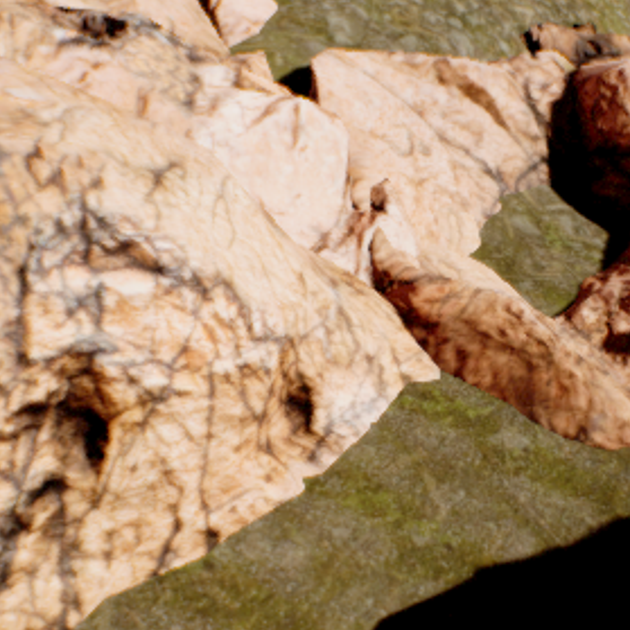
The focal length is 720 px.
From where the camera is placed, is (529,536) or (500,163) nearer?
(529,536)

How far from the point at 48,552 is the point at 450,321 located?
31.6 feet

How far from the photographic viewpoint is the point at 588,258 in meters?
21.5

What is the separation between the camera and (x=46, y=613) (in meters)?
12.0

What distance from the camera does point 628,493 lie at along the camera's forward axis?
1415 centimetres

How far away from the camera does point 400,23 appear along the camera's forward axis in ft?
89.6

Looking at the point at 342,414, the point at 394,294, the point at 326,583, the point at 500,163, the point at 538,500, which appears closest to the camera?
the point at 326,583

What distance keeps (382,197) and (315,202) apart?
1.99 meters

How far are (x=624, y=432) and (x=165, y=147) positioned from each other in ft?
36.1

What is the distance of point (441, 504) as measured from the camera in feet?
46.5

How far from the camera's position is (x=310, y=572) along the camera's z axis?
42.5 ft

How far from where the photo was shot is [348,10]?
1074 inches

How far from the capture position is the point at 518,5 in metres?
30.9

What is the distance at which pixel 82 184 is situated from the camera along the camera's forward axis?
37.3 ft

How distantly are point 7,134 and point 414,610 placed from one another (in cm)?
969

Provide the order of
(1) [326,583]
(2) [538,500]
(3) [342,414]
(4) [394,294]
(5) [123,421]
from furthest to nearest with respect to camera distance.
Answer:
1. (4) [394,294]
2. (3) [342,414]
3. (2) [538,500]
4. (1) [326,583]
5. (5) [123,421]

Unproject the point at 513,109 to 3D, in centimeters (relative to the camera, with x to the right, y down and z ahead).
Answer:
(695, -714, 2445)

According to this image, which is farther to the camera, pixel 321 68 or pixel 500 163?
pixel 500 163

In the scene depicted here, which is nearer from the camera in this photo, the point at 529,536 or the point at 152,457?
the point at 152,457

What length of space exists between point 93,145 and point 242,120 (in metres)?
5.77

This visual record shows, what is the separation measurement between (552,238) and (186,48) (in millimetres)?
11749

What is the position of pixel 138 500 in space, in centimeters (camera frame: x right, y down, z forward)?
(-267, 299, 1237)

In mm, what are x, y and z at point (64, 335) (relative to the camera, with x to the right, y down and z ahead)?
(-3293, 305, 10964)
